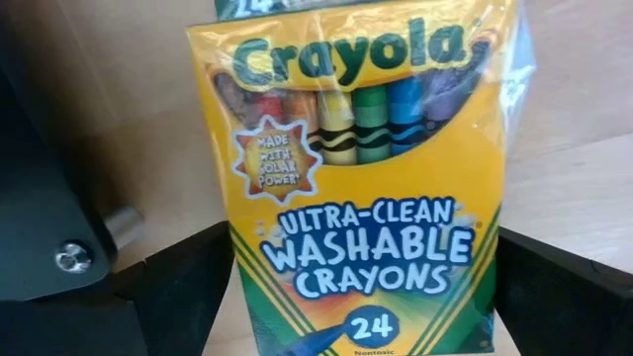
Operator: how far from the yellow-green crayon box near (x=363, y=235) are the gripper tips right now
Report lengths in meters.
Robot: 0.031 meters.
